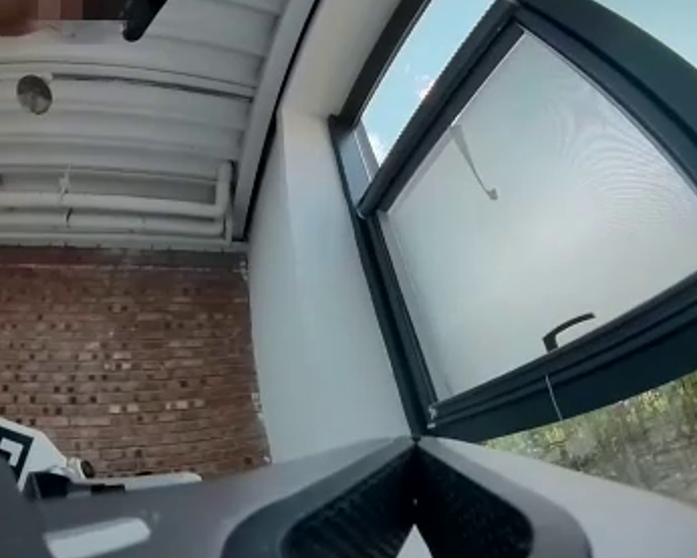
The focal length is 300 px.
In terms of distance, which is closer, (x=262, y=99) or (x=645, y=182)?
(x=645, y=182)

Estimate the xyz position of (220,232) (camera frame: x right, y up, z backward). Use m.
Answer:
(-0.801, 0.286, -1.890)

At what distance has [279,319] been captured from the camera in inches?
45.93

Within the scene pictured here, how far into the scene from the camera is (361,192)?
1201mm

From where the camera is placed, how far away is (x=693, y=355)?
0.238 meters

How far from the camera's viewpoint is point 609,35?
302 mm

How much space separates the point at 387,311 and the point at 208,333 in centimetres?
131.4

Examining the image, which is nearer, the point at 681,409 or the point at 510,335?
the point at 681,409

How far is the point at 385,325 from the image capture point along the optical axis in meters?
0.910

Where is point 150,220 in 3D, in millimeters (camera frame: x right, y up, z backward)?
(-1183, 341, -1712)

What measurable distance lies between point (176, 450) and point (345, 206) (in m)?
1.461

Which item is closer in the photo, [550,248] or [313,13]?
[550,248]

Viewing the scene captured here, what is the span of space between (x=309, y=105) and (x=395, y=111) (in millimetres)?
489

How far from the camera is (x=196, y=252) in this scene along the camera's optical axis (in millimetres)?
2052

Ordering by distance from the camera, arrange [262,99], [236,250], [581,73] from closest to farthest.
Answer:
[581,73] → [262,99] → [236,250]

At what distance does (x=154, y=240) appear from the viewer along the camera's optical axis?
1866mm

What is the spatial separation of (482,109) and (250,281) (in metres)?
1.673

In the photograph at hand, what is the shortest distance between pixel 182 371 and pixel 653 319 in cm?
196.2

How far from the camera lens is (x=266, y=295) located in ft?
4.580

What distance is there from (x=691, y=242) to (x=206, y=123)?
2.116 metres

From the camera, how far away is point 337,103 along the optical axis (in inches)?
55.66

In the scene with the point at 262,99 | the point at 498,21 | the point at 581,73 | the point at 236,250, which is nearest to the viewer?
the point at 581,73

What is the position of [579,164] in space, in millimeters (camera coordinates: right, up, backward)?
(438, 234, -463)
